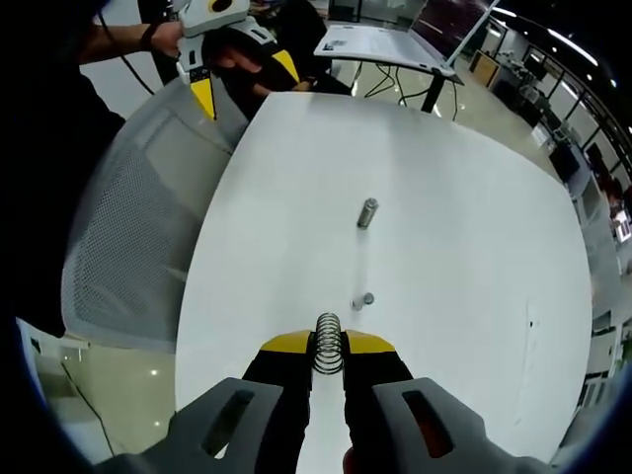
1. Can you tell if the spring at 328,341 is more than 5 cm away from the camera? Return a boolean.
true
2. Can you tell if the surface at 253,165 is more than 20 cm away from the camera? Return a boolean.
true
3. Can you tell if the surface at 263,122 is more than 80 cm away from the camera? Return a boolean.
false
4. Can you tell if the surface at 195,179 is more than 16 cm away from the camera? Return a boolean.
true
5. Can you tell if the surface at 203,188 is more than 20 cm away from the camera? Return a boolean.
true
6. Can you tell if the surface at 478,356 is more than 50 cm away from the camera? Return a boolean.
false
